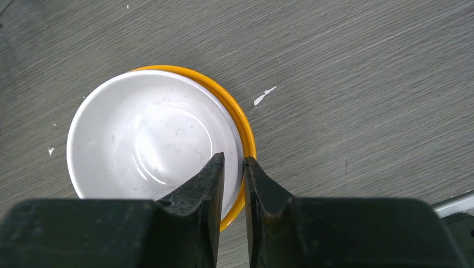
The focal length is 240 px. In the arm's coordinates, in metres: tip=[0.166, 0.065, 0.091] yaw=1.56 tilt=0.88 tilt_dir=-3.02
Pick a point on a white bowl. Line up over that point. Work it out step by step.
White bowl: at (152, 125)
Spot straight below the gripper: (233, 162)
Gap right in the picture ≈ -0.063 m
Gap up in the picture ≈ 0.022 m
Picture right, in the arm's axes = (cos(yaw), sin(yaw)) = (cos(1.56), sin(1.56)) = (0.011, 1.000)
Picture up, in the arm's axes = (-sin(yaw), cos(yaw)) = (-1.000, 0.011)
Move = gap right · picture right + gap up · picture up = -0.063 · (0.011, 1.000) + 0.022 · (-1.000, 0.011) = (-0.023, -0.063) m
New position = tip + move = (0.166, 0.065) + (-0.023, -0.063) = (0.143, 0.002) m
Length of the move = √((-0.023)² + (-0.063)²) = 0.067 m
Already lined up (within 0.02 m)? 0.067 ≥ 0.02, so no
